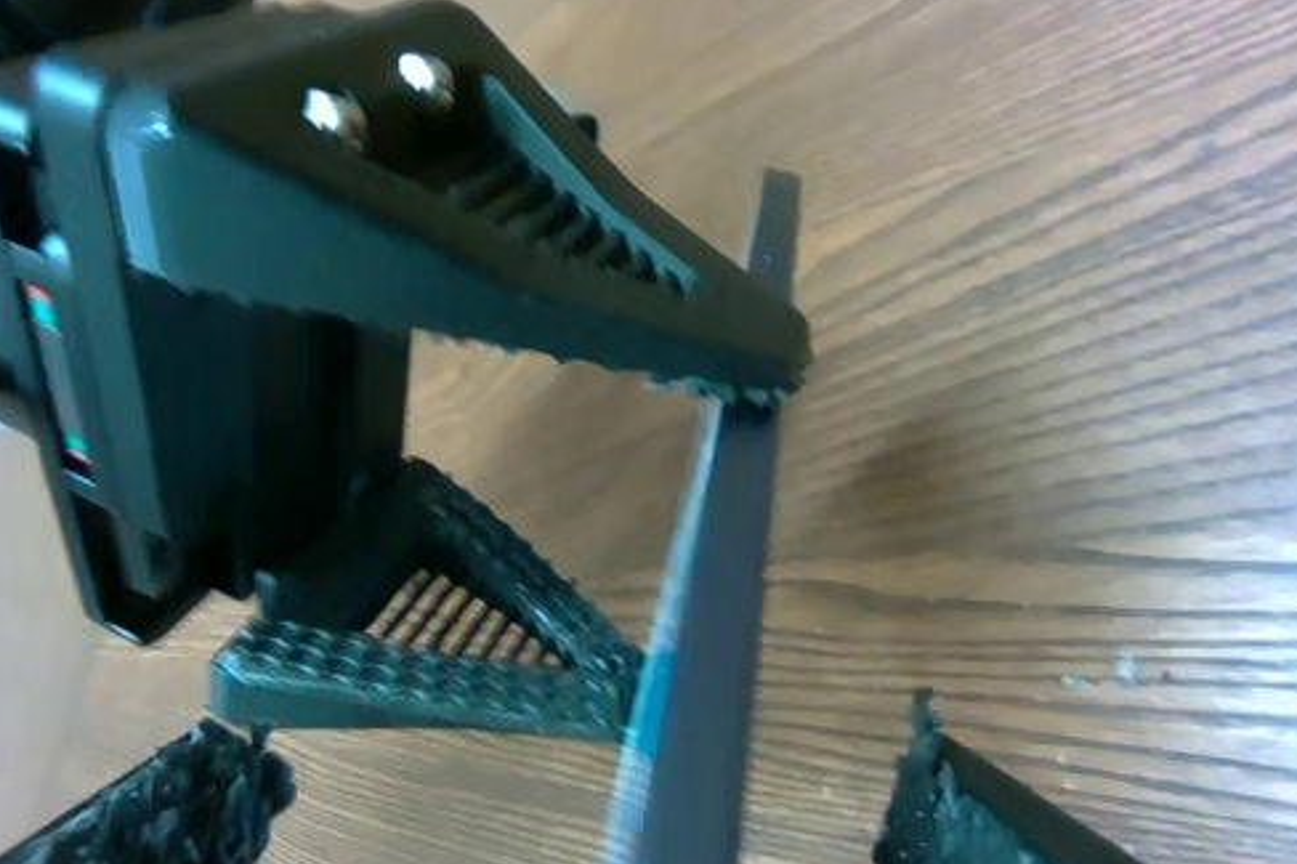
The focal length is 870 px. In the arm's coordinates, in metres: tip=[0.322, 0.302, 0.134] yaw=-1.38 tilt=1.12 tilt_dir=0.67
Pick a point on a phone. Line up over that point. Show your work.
Phone: pixel (713, 620)
Going straight down, the gripper lands at: (1054, 847)
Offset right in the image ≈ 0.021 m (as if seen from straight overhead; perspective puts the point's pixel left of the landing spot)
Offset up in the image ≈ 0.011 m
Image right, in the arm's axes = (cos(yaw), sin(yaw)) = (cos(-1.38), sin(-1.38)) = (0.190, -0.982)
Image up, in the arm's axes = (-sin(yaw), cos(yaw)) = (0.982, 0.190)
Move = offset right * image right + offset up * image up = 0.021 * (0.190, -0.982) + 0.011 * (0.982, 0.190) = (0.015, -0.019) m
Target = tip + move = (0.322, 0.302) + (0.015, -0.019) = (0.337, 0.283) m
Distance to move = sqrt(0.015^2 + (-0.019)^2) = 0.024 m
Already lined up (within 0.02 m)? 0.024 >= 0.02, so no
